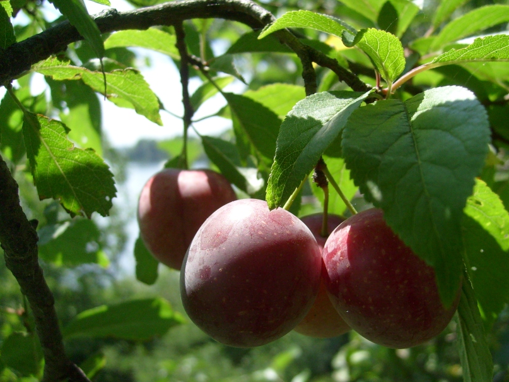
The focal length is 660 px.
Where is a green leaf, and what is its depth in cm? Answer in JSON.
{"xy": [422, 169], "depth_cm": 15.4}
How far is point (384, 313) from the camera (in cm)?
19.0
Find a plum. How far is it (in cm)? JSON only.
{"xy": [250, 273], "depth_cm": 19.0}
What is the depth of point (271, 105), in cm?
27.6
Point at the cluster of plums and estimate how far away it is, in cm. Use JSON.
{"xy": [286, 268], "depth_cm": 19.1}
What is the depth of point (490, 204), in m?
0.213
